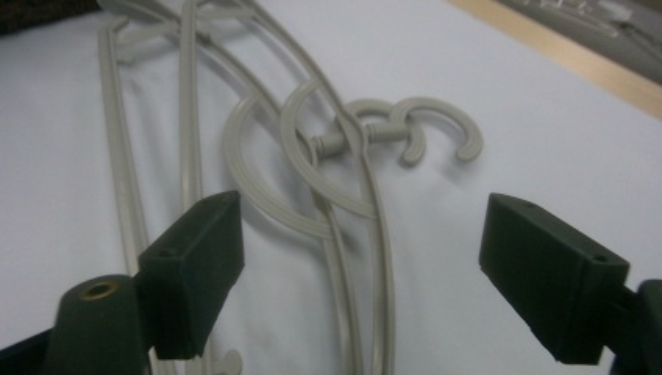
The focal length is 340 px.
Query: I want to know how far the spot at pixel (61, 242) is from the camera. (in millimetres) Digits only.
Result: 176
Query: What's the depth of the spot at pixel (261, 67) in this frame, in millimetres? Digits only.
Result: 265
Query: I'm wondering how far the spot at pixel (42, 24) is from the spot at pixel (175, 228). (in millimetres) Digits only.
Result: 305
Query: closest to cam between the spot at pixel (492, 303) and the spot at pixel (175, 228)?
Result: spot at pixel (175, 228)
Query: The spot at pixel (186, 189): less than 100mm from camera?
Result: No.
Query: Estimate depth: the spot at pixel (430, 139). (in millimetres) Digits only.
Result: 239
